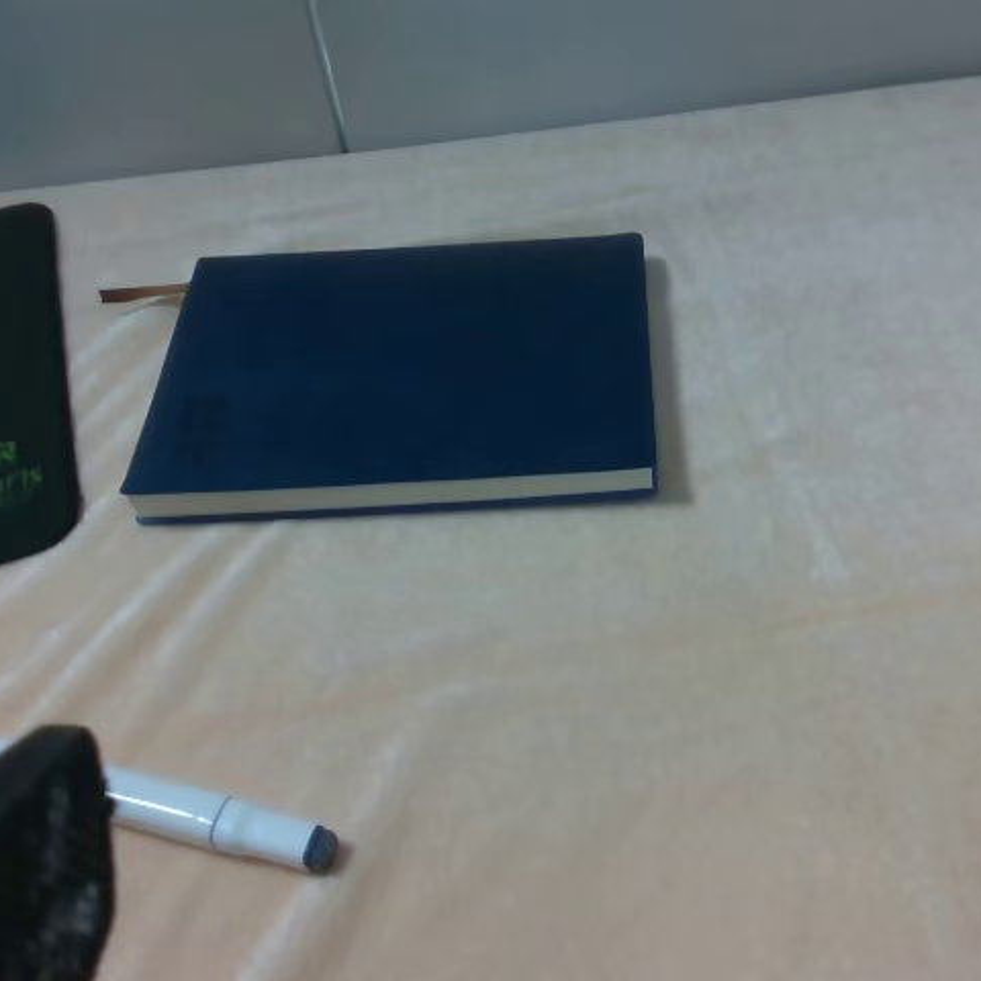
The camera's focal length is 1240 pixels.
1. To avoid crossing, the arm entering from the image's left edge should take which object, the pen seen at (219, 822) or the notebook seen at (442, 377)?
the pen
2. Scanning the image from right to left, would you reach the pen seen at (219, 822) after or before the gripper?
after
